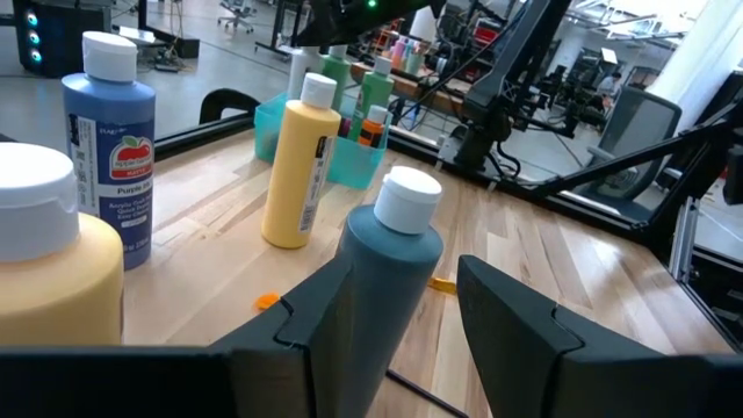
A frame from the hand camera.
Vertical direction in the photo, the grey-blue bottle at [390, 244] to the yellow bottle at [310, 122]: up.
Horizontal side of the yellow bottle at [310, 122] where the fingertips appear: right
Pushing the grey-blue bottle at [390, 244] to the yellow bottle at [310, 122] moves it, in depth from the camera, farther
